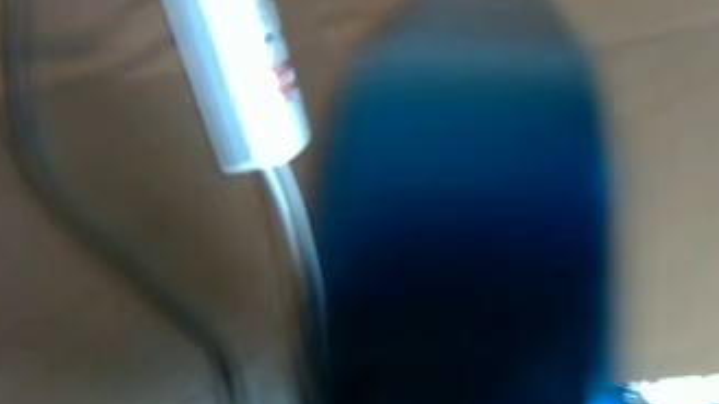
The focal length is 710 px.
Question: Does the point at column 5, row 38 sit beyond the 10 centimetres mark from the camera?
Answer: Yes

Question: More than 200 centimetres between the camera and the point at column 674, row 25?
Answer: No

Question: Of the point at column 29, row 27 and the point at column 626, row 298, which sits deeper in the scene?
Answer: The point at column 626, row 298

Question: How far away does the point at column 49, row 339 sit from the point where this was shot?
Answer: Around 31.4 centimetres

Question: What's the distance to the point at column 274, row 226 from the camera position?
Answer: Around 48.4 centimetres

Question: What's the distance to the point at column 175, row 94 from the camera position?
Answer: Around 41.5 centimetres

